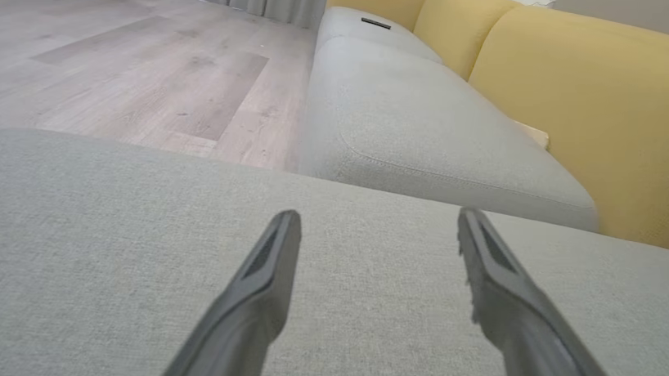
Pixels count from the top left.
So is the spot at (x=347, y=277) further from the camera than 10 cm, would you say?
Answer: Yes.
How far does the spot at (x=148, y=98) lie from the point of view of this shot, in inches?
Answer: 56.3 in.
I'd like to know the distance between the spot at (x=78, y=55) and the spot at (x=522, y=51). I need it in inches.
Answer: 64.4 in.
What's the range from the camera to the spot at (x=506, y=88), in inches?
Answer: 51.1 in.
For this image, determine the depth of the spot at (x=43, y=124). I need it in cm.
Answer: 111.3 cm.
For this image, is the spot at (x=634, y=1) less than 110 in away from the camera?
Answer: Yes.
